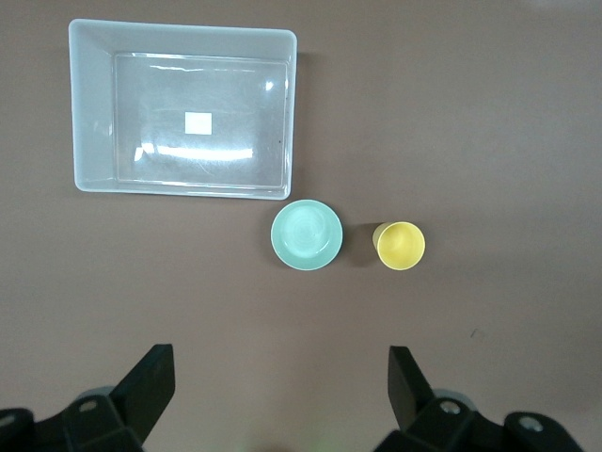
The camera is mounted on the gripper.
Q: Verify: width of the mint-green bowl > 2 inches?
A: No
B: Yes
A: B: Yes
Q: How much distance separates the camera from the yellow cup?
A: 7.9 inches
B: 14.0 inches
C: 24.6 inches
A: C: 24.6 inches
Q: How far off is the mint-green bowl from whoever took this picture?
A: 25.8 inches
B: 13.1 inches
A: A: 25.8 inches
